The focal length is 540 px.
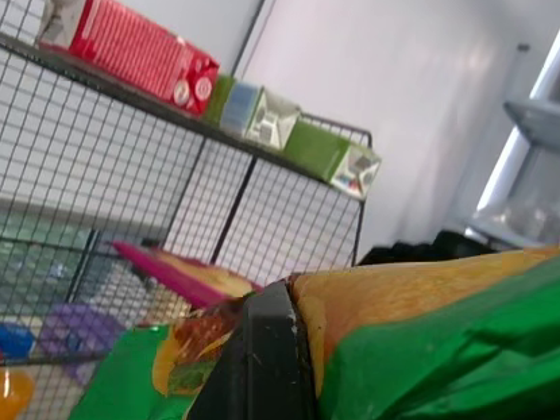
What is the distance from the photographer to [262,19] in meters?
0.991

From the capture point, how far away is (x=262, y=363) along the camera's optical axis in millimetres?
67

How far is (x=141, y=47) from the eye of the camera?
0.335 m

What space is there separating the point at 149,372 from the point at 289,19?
38.81 inches

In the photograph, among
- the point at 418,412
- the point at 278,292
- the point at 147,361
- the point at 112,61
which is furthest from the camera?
the point at 112,61

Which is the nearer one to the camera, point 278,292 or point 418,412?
point 418,412

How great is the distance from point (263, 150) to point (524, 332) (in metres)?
0.369

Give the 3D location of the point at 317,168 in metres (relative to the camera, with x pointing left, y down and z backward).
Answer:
(-0.030, -0.033, -0.443)

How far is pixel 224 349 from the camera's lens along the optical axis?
76mm

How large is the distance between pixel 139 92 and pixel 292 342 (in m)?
0.303

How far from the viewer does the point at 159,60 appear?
13.64 inches

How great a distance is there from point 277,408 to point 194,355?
65mm

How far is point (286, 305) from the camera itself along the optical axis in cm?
8.5

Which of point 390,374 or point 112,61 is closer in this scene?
point 390,374

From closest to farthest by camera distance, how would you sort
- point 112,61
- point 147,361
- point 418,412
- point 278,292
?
point 418,412 < point 278,292 < point 147,361 < point 112,61

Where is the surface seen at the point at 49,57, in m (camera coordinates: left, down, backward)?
(0.145, -0.096, -0.332)

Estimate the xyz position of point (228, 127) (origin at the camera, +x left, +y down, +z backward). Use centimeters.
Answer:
(3.8, -5.9, -39.1)

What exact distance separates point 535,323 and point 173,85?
332 millimetres

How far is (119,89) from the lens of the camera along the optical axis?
1.135 ft

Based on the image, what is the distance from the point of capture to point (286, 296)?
0.307 ft

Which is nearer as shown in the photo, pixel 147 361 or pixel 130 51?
pixel 147 361

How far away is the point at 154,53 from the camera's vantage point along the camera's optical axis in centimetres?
34.3
